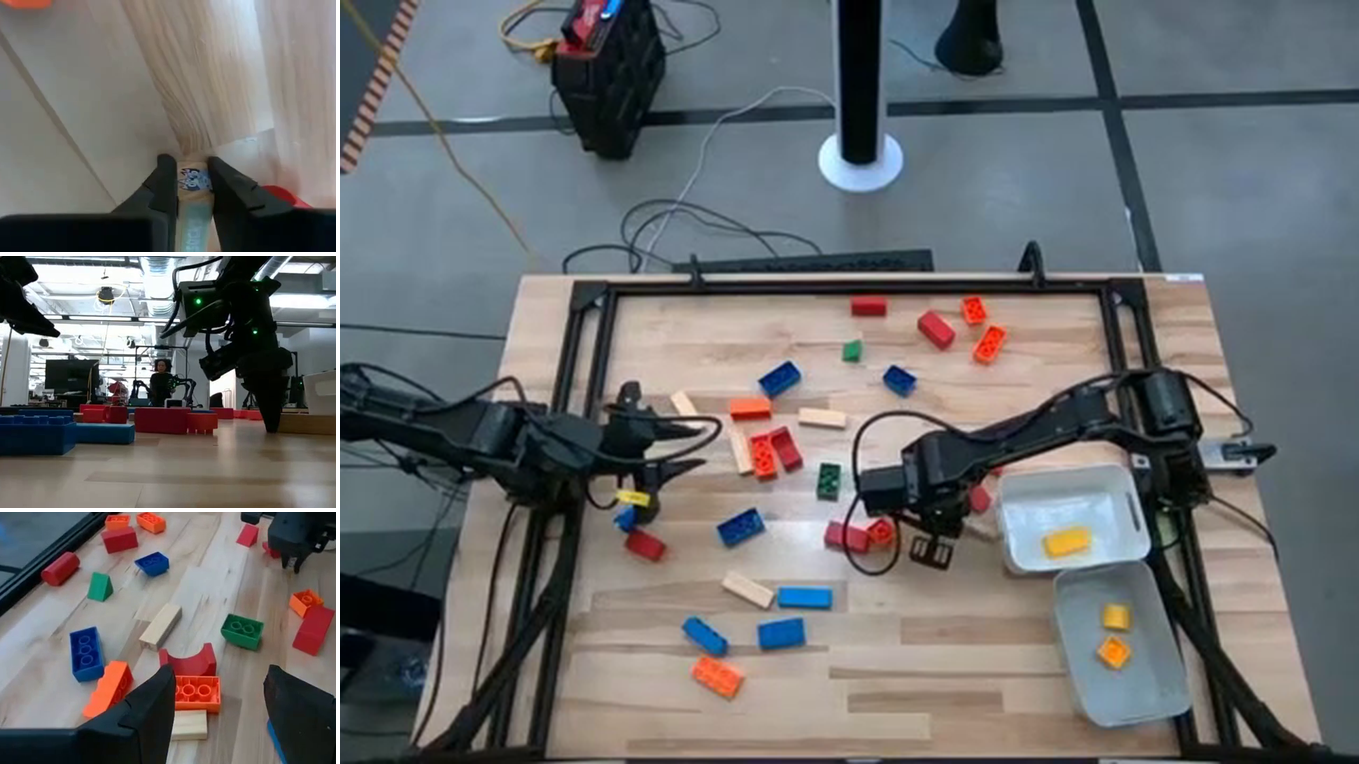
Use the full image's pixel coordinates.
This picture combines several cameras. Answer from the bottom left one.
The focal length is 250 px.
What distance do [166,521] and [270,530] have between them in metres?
0.32

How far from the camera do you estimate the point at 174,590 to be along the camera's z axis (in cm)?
39.8

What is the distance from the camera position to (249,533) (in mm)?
469

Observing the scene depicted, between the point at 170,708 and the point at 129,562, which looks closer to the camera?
the point at 170,708

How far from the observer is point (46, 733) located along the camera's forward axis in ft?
0.12

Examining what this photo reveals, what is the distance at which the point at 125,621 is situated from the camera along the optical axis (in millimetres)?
363

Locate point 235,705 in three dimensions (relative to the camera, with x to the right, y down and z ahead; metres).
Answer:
(0.072, 0.072, 0.261)

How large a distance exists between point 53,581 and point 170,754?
13.01 inches

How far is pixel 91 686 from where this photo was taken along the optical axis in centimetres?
29.5

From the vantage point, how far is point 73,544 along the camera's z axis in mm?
504

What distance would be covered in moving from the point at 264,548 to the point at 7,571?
2.20m

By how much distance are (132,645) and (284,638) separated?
0.647 feet

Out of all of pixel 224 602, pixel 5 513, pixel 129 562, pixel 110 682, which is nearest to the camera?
pixel 110 682

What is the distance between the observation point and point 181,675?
0.28m

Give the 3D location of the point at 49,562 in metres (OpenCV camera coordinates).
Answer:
(-0.202, -0.129, 0.456)

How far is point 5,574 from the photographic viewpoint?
205.9 cm

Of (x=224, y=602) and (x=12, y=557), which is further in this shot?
(x=12, y=557)
